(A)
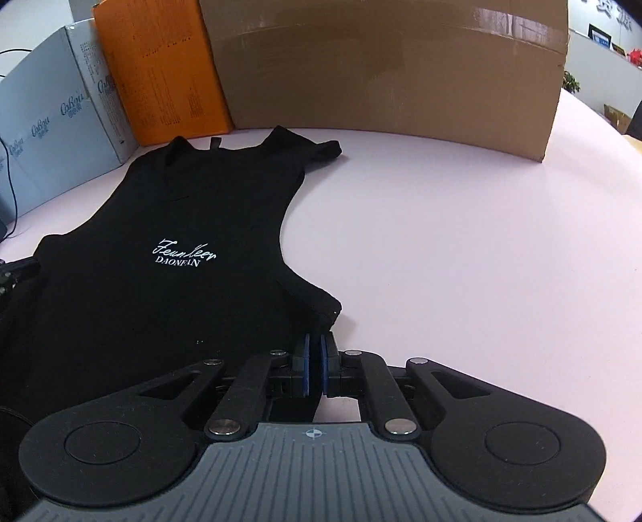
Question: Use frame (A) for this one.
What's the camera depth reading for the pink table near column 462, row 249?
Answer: 214 millimetres

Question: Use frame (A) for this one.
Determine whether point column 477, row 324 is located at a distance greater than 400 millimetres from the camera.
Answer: Nope

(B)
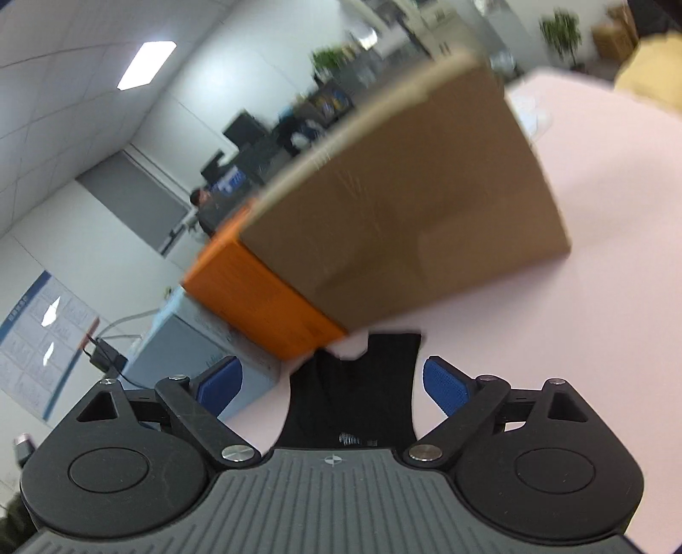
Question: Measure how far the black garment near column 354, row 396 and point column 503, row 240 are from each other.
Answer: 332 millimetres

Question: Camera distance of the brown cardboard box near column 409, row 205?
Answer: 373 millimetres

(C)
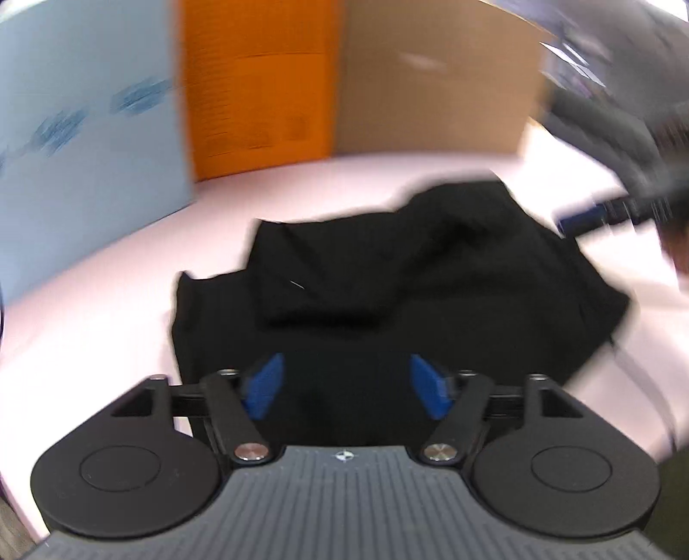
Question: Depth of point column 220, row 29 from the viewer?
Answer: 256 millimetres

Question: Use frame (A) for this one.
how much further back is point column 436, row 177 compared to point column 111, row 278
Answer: 59 millimetres

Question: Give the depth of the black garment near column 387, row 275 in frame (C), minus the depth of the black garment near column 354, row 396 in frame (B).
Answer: -208 millimetres

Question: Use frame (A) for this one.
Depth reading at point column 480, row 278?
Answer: 194 millimetres

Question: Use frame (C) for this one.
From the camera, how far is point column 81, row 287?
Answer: 261 millimetres

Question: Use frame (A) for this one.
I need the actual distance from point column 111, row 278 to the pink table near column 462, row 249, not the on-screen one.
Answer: 294 millimetres

